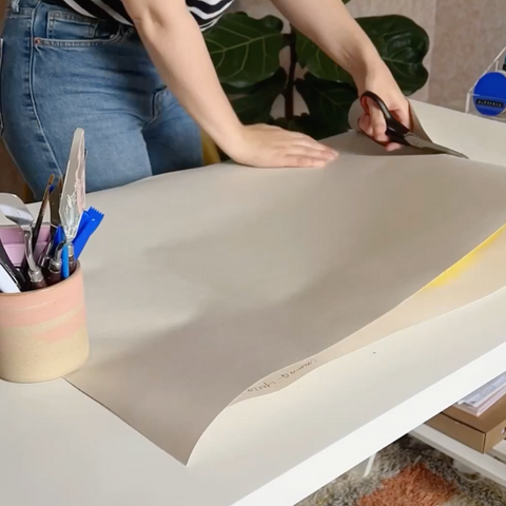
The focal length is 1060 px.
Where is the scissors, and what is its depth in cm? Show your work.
Location: (403, 131)
Opposite edges: (361, 99), (467, 157)
Size in pixels = √((467 - 361)² + (157 - 99)²) = 121 px
True size ≈ 17.1 cm
Distance from the camera = focal length × true size / size in pixels = 1060 × 17.1 / 121 = 149.8 cm
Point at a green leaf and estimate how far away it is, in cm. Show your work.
Location: (389, 45)
Opposite edges: (298, 57), (428, 49)
Size in pixels = √((428 - 298)² + (57 - 49)²) = 130 px
True size ≈ 27.5 cm
Distance from the camera = focal length × true size / size in pixels = 1060 × 27.5 / 130 = 224.2 cm
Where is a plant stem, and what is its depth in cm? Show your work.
Location: (291, 80)
Opposite edges: (288, 119), (293, 34)
Size in pixels = √((293 - 288)² + (119 - 34)²) = 85 px
True size ≈ 19.5 cm
Distance from the camera = focal length × true size / size in pixels = 1060 × 19.5 / 85 = 243.2 cm
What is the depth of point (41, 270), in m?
1.050
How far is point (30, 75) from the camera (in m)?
1.483
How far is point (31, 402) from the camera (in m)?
1.033
